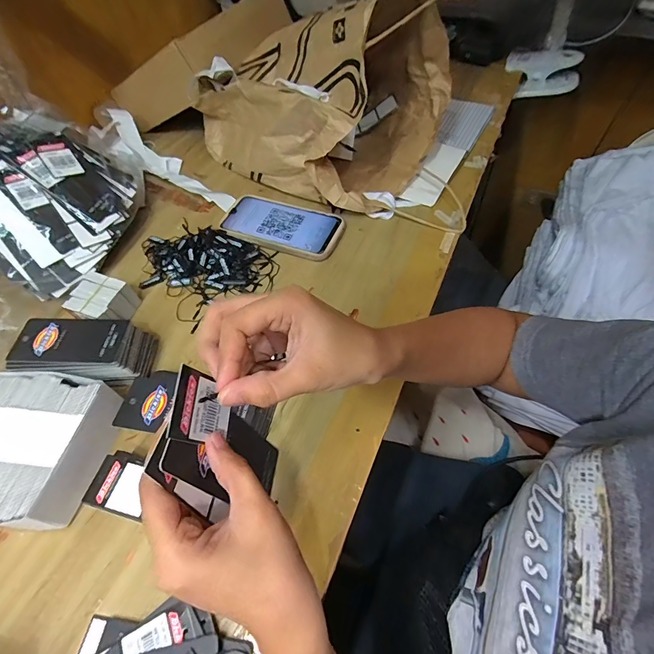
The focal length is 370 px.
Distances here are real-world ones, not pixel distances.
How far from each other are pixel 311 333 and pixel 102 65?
2.219ft

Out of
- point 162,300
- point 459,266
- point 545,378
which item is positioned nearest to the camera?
point 545,378

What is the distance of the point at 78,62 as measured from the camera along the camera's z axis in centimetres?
55.8

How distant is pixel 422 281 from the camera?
1.429 feet

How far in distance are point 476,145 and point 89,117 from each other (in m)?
0.613

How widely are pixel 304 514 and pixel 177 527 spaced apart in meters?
0.156

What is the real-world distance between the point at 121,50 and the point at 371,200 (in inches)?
20.16

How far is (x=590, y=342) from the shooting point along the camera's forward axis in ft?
0.889

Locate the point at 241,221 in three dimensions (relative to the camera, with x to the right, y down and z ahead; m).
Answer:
(-0.115, -0.142, 0.494)

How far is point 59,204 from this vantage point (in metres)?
0.430

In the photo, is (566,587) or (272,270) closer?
(566,587)

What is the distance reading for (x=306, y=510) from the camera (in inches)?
11.97

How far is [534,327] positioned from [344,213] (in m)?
0.284

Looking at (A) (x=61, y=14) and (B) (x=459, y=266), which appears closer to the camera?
(A) (x=61, y=14)

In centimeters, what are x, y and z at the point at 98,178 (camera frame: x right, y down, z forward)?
(-28.9, -18.8, 46.4)

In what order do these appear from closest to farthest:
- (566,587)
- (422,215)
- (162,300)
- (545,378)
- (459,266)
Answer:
1. (566,587)
2. (545,378)
3. (162,300)
4. (422,215)
5. (459,266)

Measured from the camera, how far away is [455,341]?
11.55 inches

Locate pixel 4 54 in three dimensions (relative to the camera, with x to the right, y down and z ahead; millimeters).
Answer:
(-392, -331, 445)

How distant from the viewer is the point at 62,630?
26.7cm

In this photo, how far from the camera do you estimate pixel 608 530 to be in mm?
205

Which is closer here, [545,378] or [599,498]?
[599,498]

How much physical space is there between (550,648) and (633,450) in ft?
0.381

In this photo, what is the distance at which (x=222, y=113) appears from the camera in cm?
55.7
